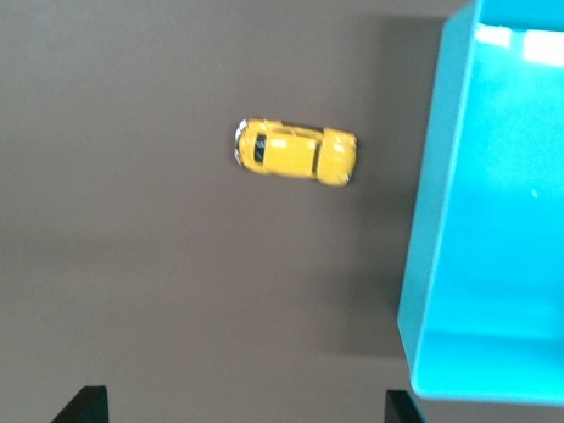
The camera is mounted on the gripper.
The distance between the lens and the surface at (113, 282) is 48.4 centimeters.
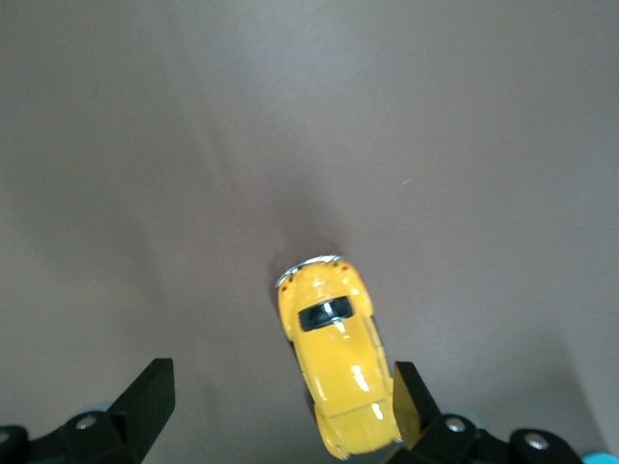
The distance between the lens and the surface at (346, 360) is 17.4 centimeters.
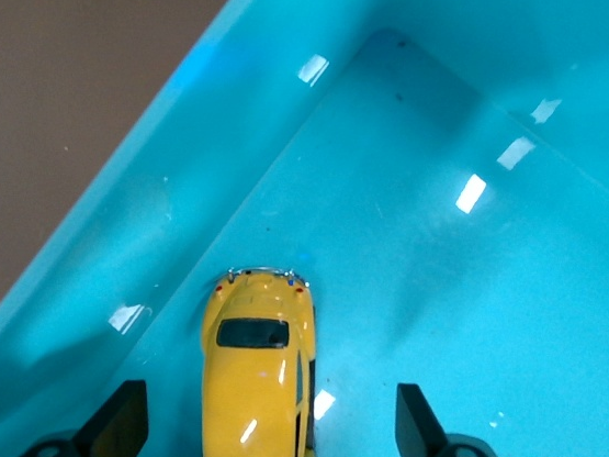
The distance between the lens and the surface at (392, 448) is 18.7 centimeters.
